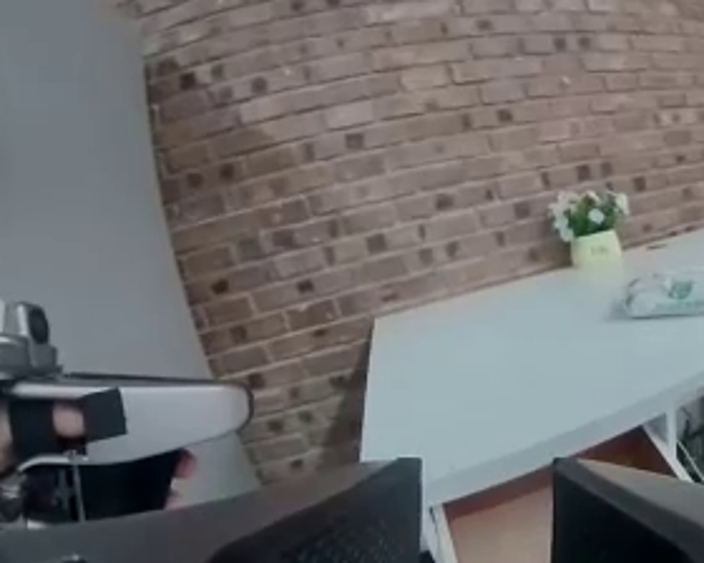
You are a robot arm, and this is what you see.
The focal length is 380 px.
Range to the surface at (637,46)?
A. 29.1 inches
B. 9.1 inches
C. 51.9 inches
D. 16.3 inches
A
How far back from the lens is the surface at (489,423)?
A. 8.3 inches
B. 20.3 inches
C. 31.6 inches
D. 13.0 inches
D
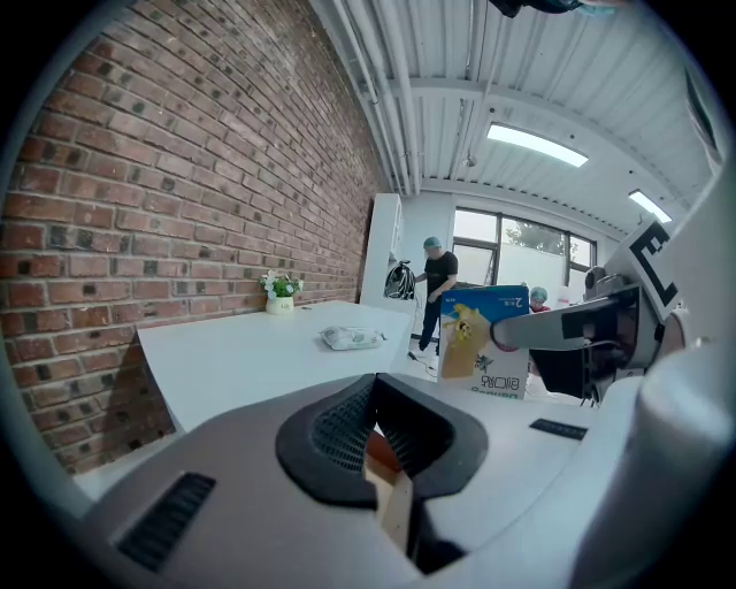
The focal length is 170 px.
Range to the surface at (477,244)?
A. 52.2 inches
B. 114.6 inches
B
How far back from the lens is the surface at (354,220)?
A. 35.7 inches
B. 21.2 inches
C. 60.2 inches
C
